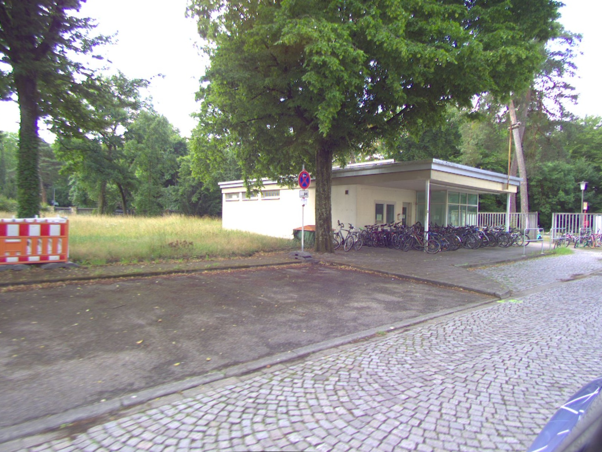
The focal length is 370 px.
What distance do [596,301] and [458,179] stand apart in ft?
33.0

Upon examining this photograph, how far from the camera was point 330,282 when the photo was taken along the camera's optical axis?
8.69 metres

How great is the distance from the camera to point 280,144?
1976 centimetres

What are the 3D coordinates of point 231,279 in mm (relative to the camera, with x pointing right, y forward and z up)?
(-1617, 8558, -1183)

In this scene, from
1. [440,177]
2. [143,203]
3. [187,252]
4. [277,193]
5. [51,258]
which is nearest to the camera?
[51,258]

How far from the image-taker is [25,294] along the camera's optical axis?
613cm

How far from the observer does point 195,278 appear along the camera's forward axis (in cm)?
842

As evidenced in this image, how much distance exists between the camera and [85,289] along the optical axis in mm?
6767

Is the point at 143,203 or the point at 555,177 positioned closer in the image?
the point at 143,203

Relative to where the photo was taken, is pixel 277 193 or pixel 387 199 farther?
pixel 277 193

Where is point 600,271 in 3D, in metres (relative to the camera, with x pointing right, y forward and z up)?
(10.23, 13.66, -1.50)

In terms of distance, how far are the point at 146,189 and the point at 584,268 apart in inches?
1608

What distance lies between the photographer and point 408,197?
72.5 feet

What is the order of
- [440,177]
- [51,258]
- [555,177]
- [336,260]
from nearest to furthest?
1. [51,258]
2. [336,260]
3. [440,177]
4. [555,177]

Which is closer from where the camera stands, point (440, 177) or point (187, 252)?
point (187, 252)

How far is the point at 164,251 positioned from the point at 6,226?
12.7 ft

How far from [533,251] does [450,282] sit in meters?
11.7

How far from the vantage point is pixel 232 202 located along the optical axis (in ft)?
91.4

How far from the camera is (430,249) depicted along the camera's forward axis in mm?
16377

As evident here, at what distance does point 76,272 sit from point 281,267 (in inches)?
207

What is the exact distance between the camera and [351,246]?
17.2m

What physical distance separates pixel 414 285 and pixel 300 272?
113 inches

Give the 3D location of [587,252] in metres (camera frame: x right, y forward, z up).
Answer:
(14.32, 19.90, -1.29)
